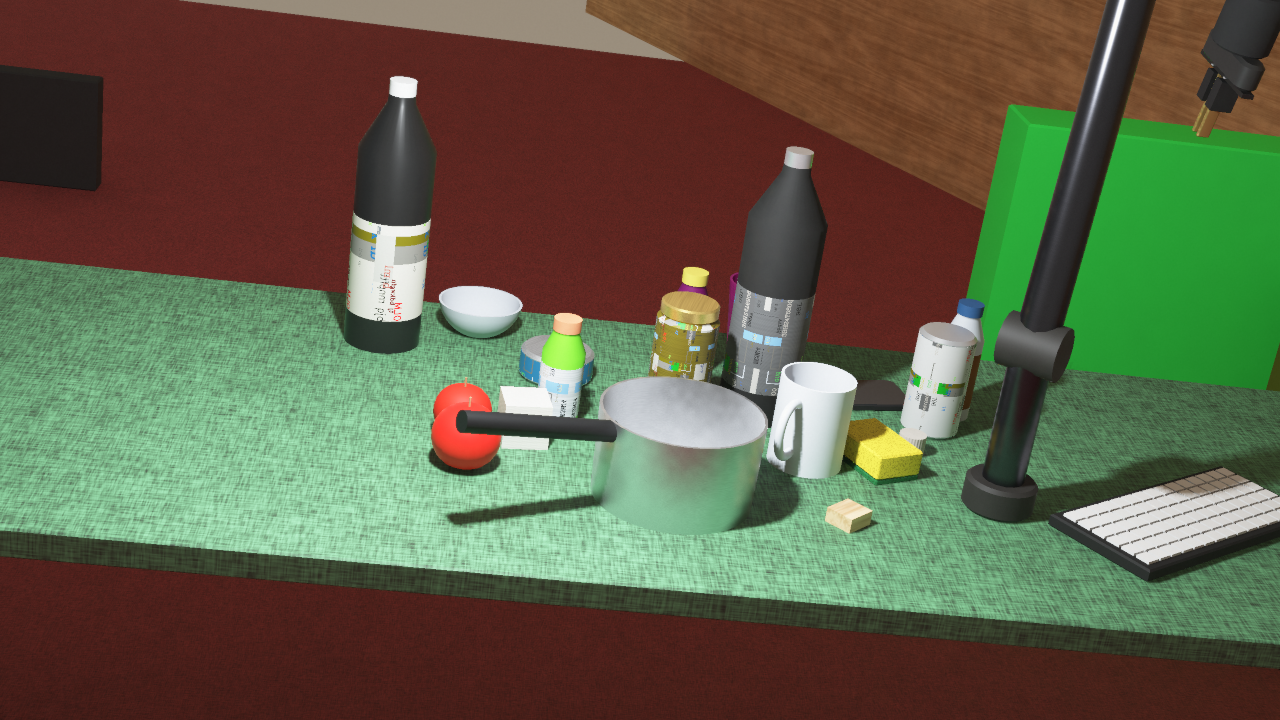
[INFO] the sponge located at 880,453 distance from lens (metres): 1.9
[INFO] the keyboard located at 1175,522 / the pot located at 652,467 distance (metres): 0.6
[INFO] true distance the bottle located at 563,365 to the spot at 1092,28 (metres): 3.3
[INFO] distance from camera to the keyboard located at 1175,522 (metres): 1.9
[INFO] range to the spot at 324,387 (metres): 1.9
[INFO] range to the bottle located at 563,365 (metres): 1.9
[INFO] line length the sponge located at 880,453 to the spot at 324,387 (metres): 0.6
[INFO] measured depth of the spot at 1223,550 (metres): 1.8
